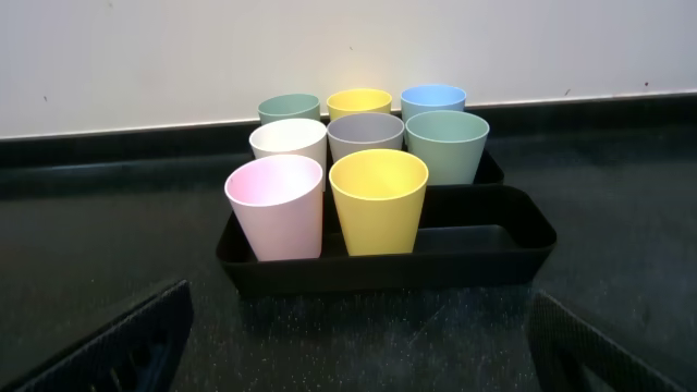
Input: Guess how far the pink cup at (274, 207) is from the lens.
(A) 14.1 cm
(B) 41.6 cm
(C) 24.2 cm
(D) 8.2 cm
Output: C
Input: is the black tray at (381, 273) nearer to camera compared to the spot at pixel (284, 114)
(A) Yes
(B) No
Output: A
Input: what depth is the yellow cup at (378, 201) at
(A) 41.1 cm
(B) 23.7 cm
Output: B
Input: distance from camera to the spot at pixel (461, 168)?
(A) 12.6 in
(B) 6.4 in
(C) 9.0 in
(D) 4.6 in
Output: A
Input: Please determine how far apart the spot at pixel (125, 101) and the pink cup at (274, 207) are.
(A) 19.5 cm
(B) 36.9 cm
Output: B
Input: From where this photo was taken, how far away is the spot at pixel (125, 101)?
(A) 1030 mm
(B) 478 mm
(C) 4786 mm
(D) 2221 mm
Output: B
